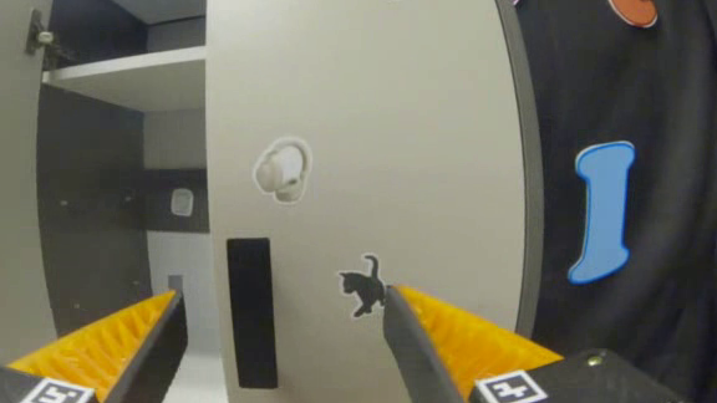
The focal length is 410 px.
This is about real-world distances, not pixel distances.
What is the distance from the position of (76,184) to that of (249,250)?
296 millimetres

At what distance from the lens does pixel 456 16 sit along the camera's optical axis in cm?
30.5

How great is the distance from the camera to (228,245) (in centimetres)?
30.9

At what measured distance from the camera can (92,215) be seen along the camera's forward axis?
454 mm

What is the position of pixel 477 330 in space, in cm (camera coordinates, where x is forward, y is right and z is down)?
(12.8, 4.2, 5.1)

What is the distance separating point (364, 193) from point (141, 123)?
47.9 cm

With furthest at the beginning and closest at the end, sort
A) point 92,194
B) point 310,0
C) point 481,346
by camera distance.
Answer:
1. point 92,194
2. point 310,0
3. point 481,346

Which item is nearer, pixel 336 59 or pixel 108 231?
pixel 336 59

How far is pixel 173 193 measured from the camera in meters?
0.614

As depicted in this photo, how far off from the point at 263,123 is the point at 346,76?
81mm

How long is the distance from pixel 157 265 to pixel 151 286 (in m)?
0.047

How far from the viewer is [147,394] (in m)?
0.098

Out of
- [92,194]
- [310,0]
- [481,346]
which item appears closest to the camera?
[481,346]

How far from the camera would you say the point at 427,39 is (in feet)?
1.004

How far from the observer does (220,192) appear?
31.0 centimetres

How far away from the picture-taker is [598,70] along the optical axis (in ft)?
2.091

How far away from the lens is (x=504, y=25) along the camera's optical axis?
30.6cm

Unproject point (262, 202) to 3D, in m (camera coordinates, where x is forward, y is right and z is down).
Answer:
(0.312, -0.076, 0.002)

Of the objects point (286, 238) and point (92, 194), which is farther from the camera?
point (92, 194)

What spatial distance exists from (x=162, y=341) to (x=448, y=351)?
3.70 inches

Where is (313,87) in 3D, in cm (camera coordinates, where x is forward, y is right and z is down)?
(30.5, -3.5, -10.3)

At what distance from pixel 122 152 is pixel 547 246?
762 mm

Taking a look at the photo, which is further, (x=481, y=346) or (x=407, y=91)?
(x=407, y=91)
